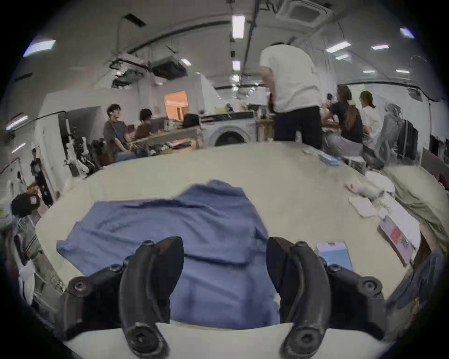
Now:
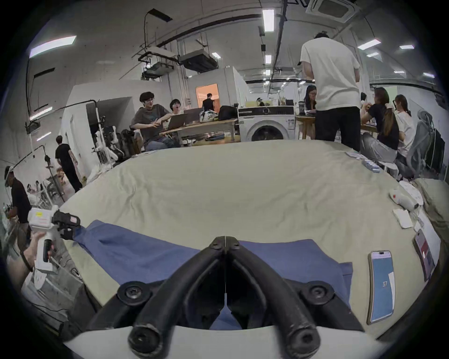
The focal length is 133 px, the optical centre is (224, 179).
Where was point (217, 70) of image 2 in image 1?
[185, 77]
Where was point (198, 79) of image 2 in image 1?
[167, 86]
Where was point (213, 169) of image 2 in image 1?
[170, 176]
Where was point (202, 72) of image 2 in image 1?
[171, 79]
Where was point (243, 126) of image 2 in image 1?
[206, 133]
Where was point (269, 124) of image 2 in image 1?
[230, 129]
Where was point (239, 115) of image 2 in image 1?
[201, 122]
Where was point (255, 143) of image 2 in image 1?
[216, 148]
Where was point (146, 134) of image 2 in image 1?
[115, 145]
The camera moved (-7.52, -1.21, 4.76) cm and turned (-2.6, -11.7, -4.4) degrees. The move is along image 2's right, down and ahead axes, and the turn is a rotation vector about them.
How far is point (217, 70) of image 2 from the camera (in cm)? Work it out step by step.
Match in image 1: (185, 77)
Lens distortion: too large to triangulate
Depth by eye ≈ 479.4 cm
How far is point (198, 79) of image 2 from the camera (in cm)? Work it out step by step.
Match in image 1: (167, 86)
Lens distortion: too large to triangulate
Depth by eye ≈ 512.9 cm
